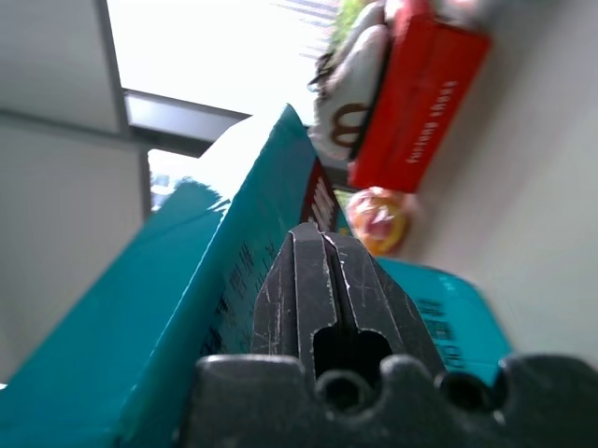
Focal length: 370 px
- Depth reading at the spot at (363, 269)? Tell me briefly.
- The spot at (363, 269) sits about 8 centimetres away.
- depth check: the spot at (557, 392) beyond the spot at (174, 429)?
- No.
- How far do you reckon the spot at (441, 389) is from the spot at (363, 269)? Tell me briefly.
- Straight line: 3 centimetres.
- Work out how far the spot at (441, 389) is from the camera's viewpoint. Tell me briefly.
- Close to 6 centimetres.
